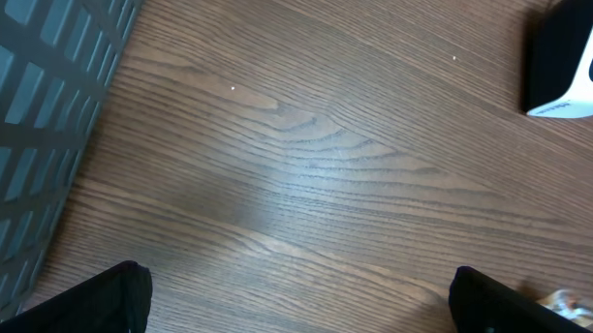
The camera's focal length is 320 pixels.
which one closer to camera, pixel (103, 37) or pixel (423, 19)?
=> pixel (103, 37)
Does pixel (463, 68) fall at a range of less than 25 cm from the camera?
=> Nope.
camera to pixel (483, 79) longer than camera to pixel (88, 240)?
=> Yep.
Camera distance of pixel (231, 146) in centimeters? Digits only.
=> 29
